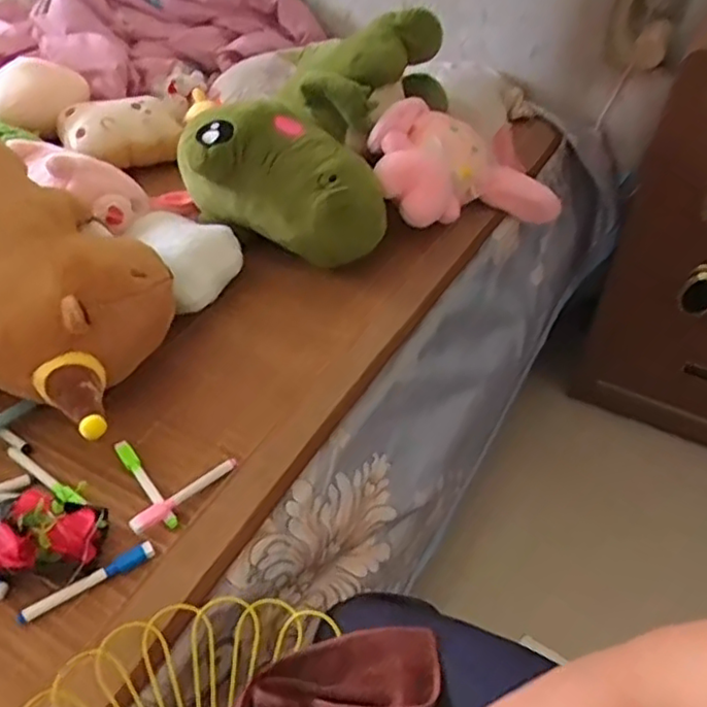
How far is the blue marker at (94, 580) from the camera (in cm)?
56.7
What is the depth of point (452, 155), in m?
0.92
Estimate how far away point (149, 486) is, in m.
0.63
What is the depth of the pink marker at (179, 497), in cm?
62.0
